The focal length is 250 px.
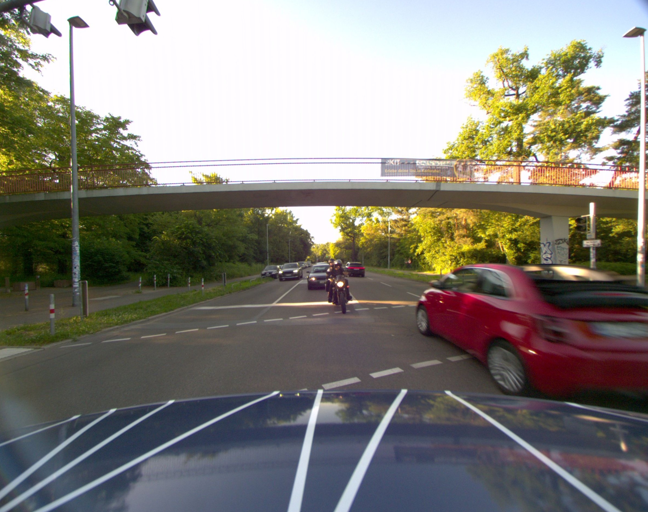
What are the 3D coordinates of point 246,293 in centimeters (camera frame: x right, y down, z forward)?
(-461, 226, 1462)

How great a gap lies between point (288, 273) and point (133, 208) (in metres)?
12.0

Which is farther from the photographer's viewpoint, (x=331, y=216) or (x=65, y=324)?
(x=331, y=216)

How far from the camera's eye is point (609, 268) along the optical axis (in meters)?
17.5

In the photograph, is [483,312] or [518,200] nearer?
[483,312]

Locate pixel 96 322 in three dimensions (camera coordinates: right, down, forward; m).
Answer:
(-6.85, 2.02, 7.32)

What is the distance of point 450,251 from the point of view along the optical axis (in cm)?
2603

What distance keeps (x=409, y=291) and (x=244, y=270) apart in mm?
22302

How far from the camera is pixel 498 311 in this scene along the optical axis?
308 centimetres

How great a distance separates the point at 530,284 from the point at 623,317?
0.79 metres

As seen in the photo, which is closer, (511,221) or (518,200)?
(518,200)

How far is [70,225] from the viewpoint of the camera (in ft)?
30.7

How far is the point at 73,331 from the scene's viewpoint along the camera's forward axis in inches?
243

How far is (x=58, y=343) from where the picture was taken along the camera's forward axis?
5333mm

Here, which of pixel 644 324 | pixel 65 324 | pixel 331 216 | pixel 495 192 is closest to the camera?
pixel 644 324

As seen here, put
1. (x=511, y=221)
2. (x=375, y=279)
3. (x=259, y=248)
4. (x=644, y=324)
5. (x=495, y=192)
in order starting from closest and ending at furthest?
1. (x=644, y=324)
2. (x=495, y=192)
3. (x=375, y=279)
4. (x=511, y=221)
5. (x=259, y=248)

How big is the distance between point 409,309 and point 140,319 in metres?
8.75

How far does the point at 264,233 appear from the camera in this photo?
52.9m

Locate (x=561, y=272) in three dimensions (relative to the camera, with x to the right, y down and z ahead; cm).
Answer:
(1392, 100, 1469)

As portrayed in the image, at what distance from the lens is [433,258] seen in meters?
29.7

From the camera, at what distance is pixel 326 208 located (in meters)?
17.3

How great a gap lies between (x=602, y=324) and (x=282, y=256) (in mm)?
58257

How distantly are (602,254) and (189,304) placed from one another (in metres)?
31.9
